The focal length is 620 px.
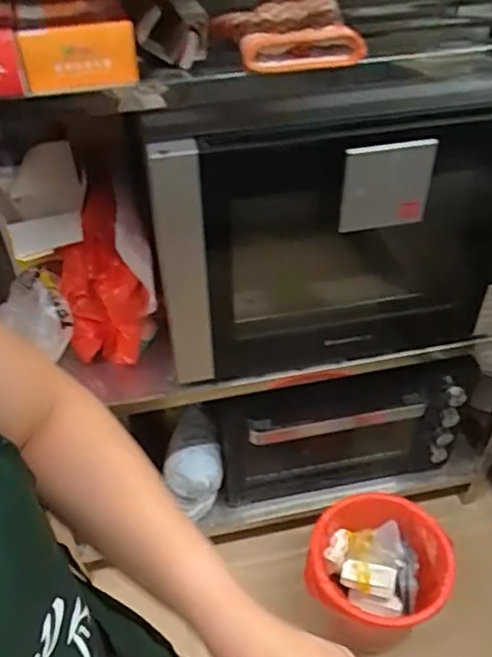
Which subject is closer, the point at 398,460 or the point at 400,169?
the point at 400,169

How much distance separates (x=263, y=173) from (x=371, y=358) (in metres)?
0.44

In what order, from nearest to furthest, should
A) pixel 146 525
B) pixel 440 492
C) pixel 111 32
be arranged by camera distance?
1. pixel 146 525
2. pixel 111 32
3. pixel 440 492

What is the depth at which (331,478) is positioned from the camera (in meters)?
1.49

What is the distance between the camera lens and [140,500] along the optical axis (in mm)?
403

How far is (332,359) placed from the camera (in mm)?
1110

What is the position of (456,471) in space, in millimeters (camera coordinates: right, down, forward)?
(528, 358, 1549)

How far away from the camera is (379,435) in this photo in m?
1.43

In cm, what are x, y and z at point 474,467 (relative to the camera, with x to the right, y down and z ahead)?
(57.0, 34.9, 154.7)

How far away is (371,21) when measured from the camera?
83.6 centimetres

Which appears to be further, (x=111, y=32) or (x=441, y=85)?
(x=441, y=85)

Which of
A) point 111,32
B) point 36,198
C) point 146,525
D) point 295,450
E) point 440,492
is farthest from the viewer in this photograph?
point 440,492

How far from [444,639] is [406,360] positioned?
2.169ft

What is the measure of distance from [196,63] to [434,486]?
4.008 feet

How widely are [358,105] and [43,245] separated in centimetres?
54.5

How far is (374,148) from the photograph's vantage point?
776 millimetres

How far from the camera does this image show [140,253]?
1.04m

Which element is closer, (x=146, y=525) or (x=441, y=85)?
(x=146, y=525)

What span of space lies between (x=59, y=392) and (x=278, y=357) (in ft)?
2.28

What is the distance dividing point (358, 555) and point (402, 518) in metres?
0.13

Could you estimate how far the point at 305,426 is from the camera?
124.5cm

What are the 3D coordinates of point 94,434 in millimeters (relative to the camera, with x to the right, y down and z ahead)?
(-103, 72, 418)

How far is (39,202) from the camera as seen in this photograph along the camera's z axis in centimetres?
110.1
